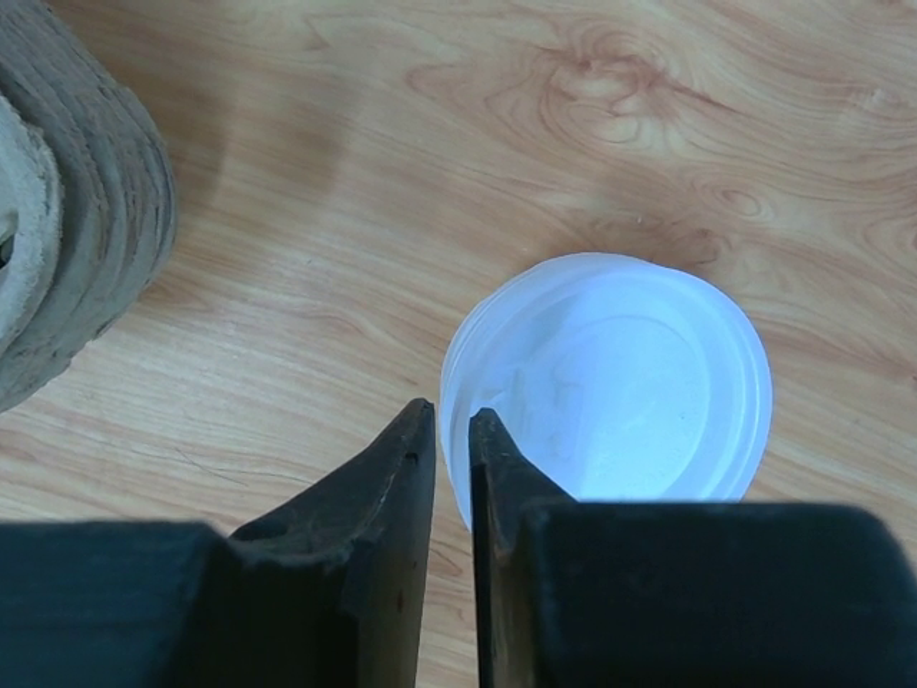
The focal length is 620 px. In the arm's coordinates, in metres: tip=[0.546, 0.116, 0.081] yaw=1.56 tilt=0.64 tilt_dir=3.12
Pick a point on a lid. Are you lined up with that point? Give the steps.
Lid: pixel (609, 351)
Where the gripper would land if lowered vertically: (457, 360)
Error right in the picture ≈ 0.045 m
Error up in the picture ≈ 0.007 m
Picture right, in the arm's axes = (cos(yaw), sin(yaw)) = (cos(1.56), sin(1.56)) = (0.011, 1.000)
Picture up, in the arm's axes = (-sin(yaw), cos(yaw)) = (-1.000, 0.011)
Move = error right · picture right + error up · picture up = 0.045 · (0.011, 1.000) + 0.007 · (-1.000, 0.011) = (-0.007, 0.045) m
Goal = tip + move = (0.546, 0.116) + (-0.007, 0.045) = (0.539, 0.161) m
Length of the move = √((-0.007)² + 0.045²) = 0.046 m
Lined up (within 0.02 m)? 0.046 ≥ 0.02, so no
